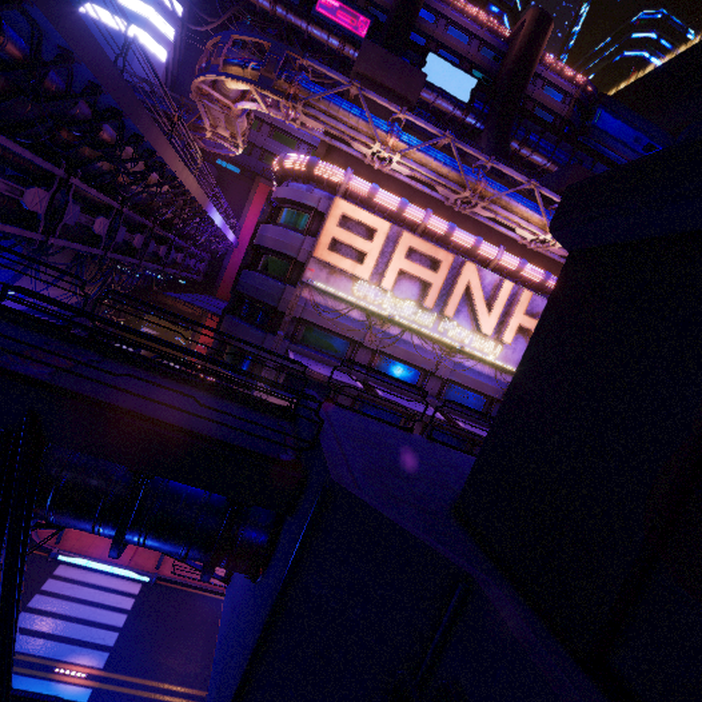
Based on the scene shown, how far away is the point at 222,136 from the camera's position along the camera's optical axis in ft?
96.5

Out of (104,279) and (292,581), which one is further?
(104,279)

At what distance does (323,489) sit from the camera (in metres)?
5.52

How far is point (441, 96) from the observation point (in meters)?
50.9

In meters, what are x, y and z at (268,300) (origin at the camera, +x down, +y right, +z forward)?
(-2.85, -4.74, 24.74)

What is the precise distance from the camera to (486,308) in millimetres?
25033

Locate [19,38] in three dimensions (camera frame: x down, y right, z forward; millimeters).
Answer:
(-6732, -7155, 9478)

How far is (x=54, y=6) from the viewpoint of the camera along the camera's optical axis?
8445 mm

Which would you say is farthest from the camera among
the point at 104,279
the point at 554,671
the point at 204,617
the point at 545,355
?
the point at 104,279

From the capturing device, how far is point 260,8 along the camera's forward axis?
159 ft

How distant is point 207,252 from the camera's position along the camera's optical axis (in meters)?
45.0

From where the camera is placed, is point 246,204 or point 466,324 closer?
point 466,324

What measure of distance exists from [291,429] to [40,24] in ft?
31.7

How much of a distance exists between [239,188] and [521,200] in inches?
1404

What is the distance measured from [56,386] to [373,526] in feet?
16.3

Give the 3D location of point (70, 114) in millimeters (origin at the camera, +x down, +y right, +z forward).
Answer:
(-6552, -7799, 12116)

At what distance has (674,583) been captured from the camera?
3.54 m

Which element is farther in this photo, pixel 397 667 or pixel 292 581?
pixel 292 581

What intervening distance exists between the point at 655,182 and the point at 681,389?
2.55 meters

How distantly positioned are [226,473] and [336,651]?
2.91m

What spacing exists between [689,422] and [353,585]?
13.0 ft

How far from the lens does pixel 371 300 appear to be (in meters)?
24.4

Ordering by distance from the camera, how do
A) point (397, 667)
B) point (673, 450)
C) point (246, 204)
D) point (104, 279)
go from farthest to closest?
point (246, 204) > point (104, 279) > point (397, 667) > point (673, 450)
